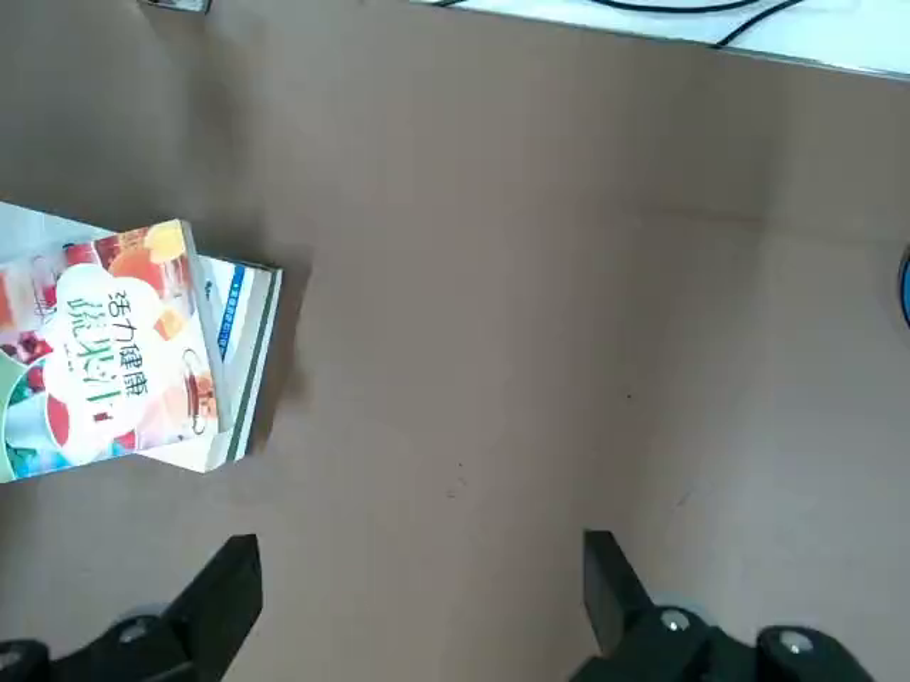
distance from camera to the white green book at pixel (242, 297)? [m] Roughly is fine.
about 0.43 m
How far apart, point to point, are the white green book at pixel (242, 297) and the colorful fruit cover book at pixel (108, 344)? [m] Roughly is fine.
about 0.11 m
